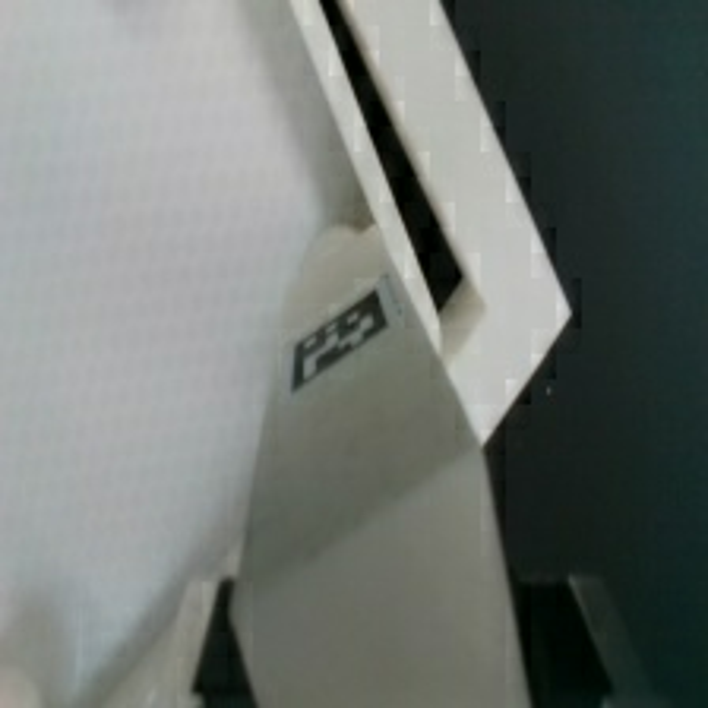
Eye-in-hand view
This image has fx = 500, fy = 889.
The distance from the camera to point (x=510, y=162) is 0.182 m.
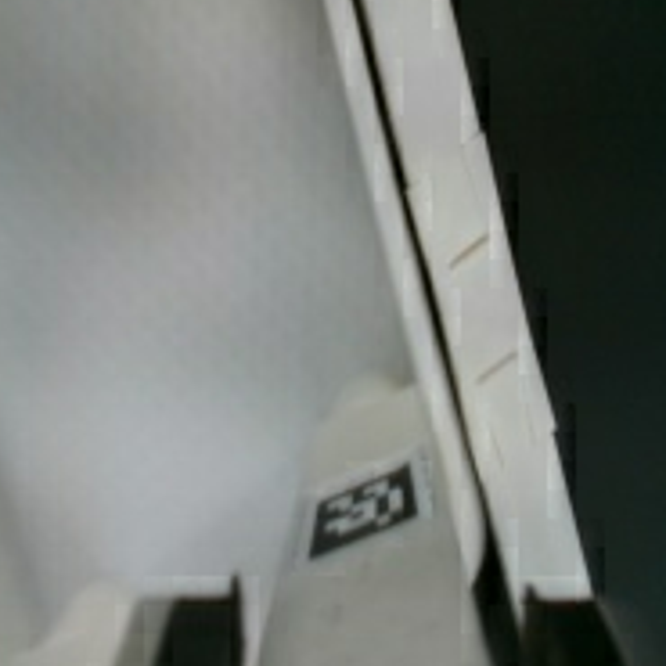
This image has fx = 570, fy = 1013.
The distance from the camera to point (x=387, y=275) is 0.182 m.
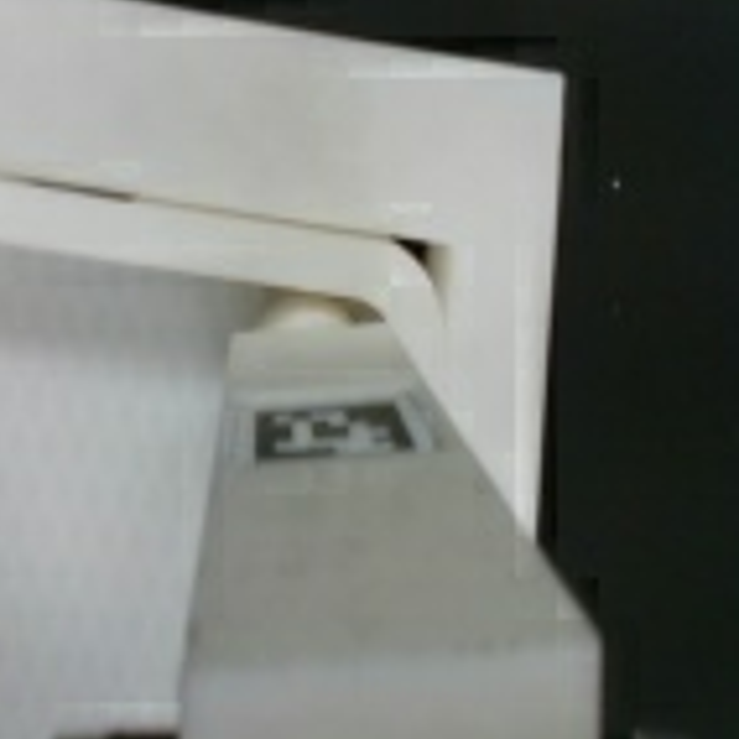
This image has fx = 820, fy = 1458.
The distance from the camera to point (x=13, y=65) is 0.150 m.
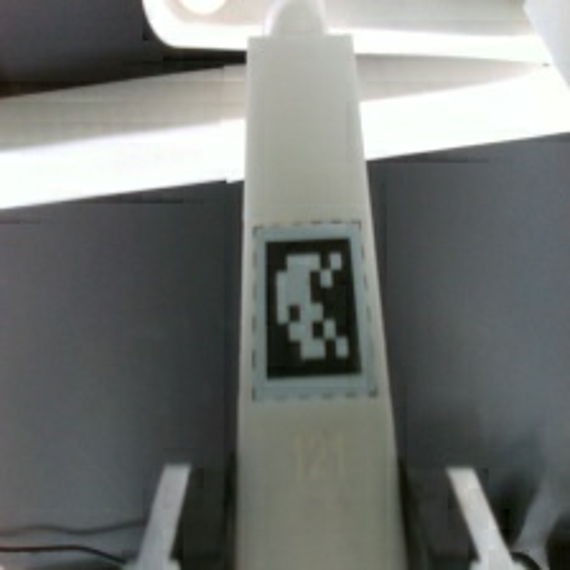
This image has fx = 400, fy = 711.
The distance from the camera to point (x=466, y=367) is 0.340 m.
